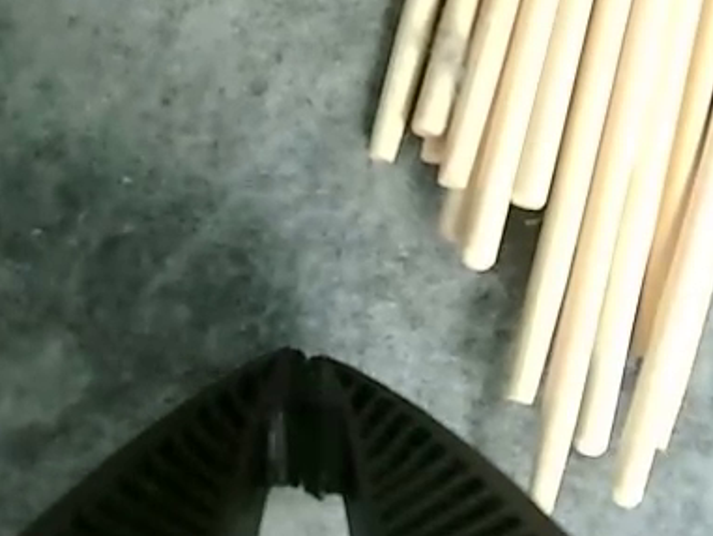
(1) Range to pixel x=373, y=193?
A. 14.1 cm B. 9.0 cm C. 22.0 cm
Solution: A
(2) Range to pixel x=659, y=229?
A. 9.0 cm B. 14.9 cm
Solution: B
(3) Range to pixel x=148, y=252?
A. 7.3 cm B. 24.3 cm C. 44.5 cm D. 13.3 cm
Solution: D
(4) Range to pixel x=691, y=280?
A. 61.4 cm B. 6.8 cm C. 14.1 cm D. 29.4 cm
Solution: C
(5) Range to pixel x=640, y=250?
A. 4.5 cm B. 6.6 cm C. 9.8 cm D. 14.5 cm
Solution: D
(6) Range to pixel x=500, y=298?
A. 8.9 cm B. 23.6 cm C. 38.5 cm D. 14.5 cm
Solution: D
